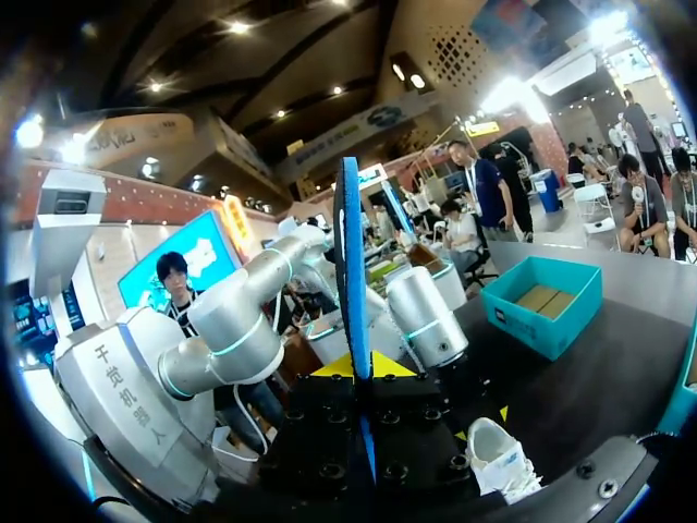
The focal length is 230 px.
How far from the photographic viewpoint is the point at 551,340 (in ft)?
1.376

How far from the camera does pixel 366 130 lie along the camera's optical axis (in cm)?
573.5

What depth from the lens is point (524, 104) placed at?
140.57 inches

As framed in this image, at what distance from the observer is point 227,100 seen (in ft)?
10.971

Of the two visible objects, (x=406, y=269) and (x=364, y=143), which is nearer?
(x=406, y=269)

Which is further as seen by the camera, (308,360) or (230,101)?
(230,101)

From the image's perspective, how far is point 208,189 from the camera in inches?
159.73

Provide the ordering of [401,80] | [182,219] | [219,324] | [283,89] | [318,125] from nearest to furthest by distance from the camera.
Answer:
[219,324] < [182,219] < [283,89] < [401,80] < [318,125]

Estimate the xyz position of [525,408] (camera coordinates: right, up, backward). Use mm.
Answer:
(383, -332, -367)

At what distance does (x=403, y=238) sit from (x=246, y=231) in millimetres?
4482

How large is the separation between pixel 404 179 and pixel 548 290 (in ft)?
20.858

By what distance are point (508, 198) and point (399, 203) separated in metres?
1.534

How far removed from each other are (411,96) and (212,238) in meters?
6.618

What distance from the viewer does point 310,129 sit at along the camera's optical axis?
5.913 meters

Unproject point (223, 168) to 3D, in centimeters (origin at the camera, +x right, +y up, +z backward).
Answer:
(-312.0, 221.5, -404.7)

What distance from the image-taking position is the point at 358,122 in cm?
570.3

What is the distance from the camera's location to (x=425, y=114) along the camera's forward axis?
5.361 m

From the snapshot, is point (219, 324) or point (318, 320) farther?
point (318, 320)

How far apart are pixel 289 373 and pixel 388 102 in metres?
6.897

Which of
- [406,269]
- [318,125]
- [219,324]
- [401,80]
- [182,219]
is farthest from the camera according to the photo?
[318,125]

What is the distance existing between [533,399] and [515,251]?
4.336 feet

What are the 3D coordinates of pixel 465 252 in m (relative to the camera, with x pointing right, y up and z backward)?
(1.123, 0.176, -2.368)

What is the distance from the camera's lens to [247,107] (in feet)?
12.763
